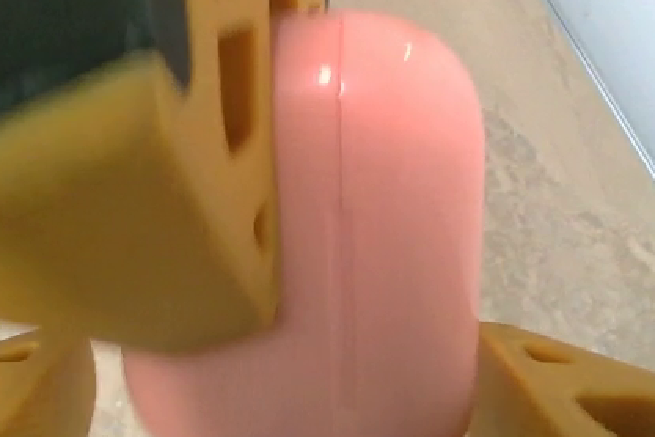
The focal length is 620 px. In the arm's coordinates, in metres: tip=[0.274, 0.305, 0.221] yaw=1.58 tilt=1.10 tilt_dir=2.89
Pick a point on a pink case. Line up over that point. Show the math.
Pink case: at (349, 400)
Where the gripper would land: (278, 353)
Gap right in the image ≈ -0.001 m
Gap up in the image ≈ -0.010 m
Image right, in the arm's axes = (cos(yaw), sin(yaw)) = (cos(1.58), sin(1.58)) = (-0.009, 1.000)
Image up, in the arm's axes = (-sin(yaw), cos(yaw)) = (-1.000, -0.009)
Move = gap right × image right + gap up × image up = -0.001 × (-0.009, 1.000) + (-0.010) × (-1.000, -0.009) = (0.010, -0.001) m
Goal = tip + move = (0.274, 0.305) + (0.010, -0.001) = (0.284, 0.304) m
Length of the move = √(0.010² + (-0.001)²) = 0.010 m
Lined up before moving (within 0.02 m)? 0.010 < 0.02, so yes
